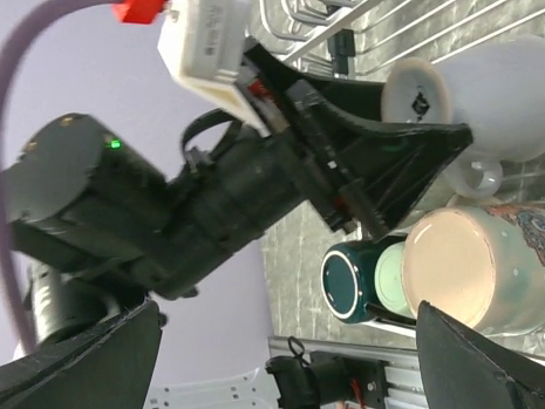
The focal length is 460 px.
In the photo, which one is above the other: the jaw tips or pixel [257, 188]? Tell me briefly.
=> In the photo, pixel [257, 188] is above the jaw tips.
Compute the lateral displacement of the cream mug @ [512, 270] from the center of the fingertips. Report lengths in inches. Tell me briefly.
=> About 4.5 inches to the right, I think.
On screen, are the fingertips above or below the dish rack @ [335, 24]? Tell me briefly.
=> In the image, the fingertips are below the dish rack @ [335, 24].
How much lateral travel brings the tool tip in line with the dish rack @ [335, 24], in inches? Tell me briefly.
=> About 1.0 inches to the right, I think.
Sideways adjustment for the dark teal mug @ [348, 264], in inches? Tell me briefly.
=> About 1.9 inches to the right.
